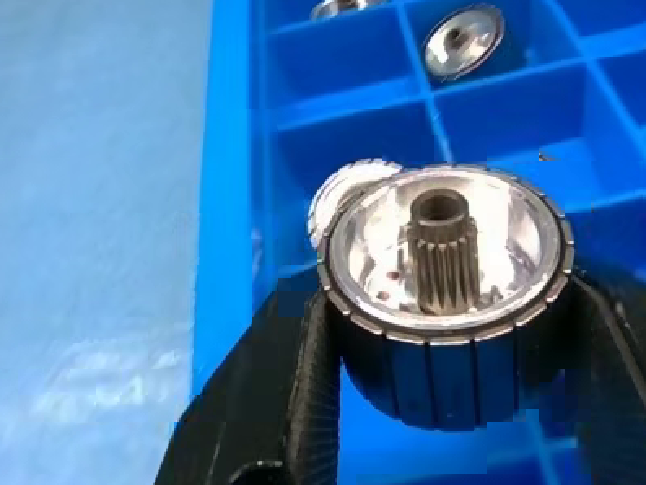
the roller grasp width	33 mm
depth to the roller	88 mm
